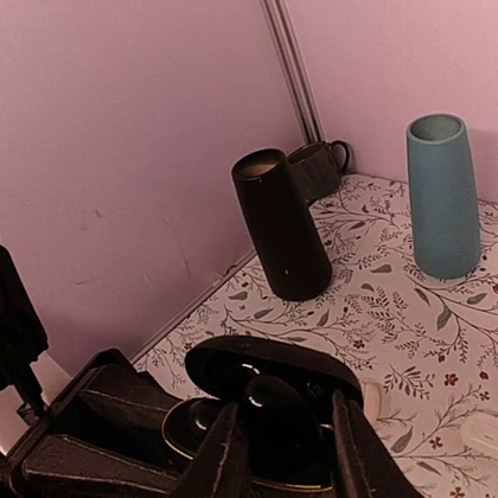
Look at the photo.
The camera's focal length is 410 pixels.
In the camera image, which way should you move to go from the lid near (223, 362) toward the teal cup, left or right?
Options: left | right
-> right
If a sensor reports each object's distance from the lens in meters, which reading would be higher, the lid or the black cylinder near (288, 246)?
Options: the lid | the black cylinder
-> the black cylinder
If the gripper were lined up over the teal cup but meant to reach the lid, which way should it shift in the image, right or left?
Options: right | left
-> left
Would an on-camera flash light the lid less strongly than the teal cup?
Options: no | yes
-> no
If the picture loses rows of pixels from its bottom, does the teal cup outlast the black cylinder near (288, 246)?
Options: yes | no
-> yes
